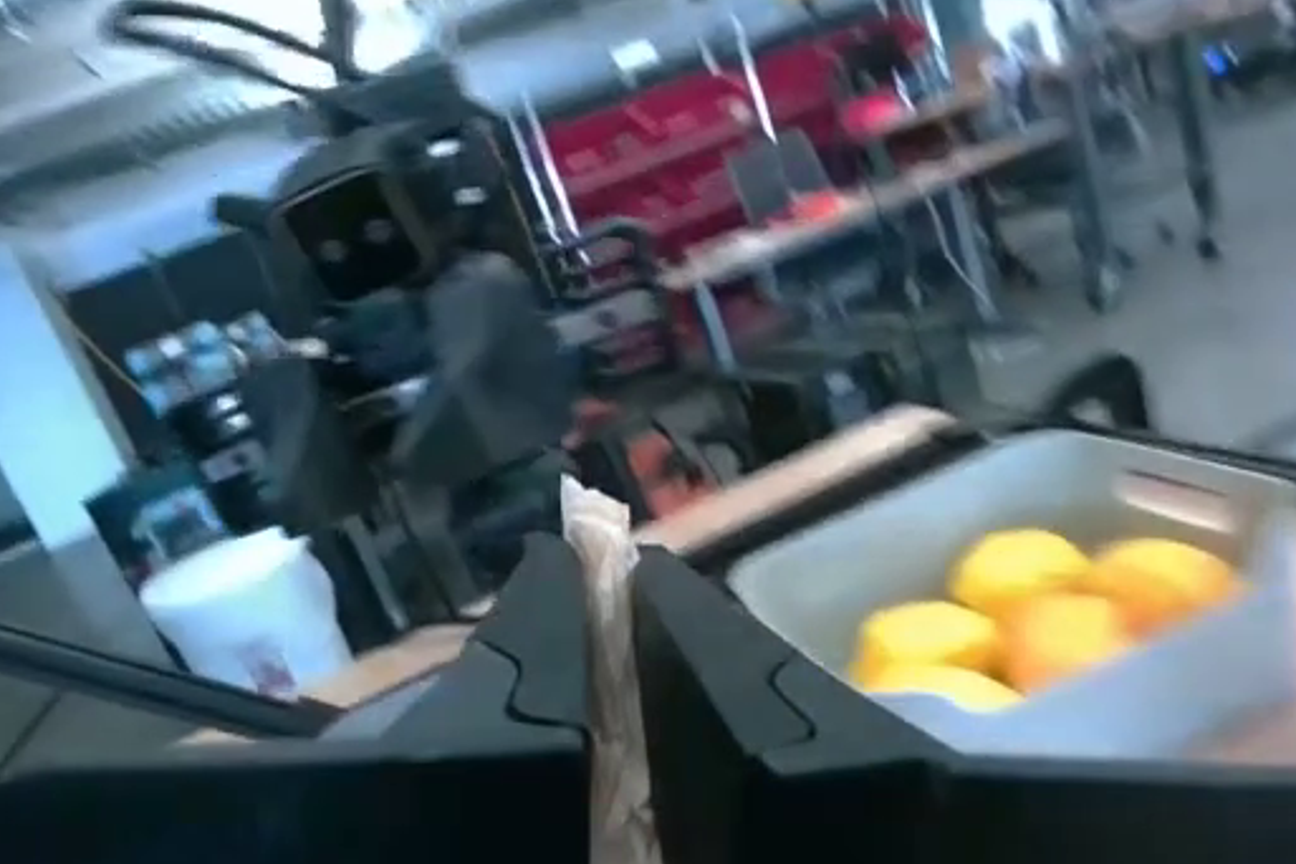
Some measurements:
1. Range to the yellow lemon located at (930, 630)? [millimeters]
365 millimeters
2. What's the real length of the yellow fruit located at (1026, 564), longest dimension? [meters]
0.057 meters
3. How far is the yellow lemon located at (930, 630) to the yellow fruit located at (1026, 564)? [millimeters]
57 millimeters
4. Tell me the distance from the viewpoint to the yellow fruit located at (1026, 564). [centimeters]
37.4 centimeters
